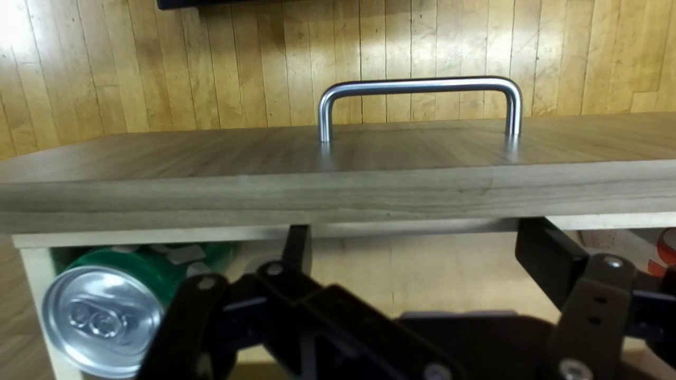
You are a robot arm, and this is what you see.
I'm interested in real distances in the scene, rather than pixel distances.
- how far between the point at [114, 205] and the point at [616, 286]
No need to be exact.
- about 0.17 meters
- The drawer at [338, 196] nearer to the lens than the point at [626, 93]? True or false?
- true
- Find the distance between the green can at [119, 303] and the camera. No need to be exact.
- about 0.15 meters
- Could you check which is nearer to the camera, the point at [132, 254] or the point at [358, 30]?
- the point at [132, 254]
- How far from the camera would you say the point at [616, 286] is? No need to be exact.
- about 0.10 meters
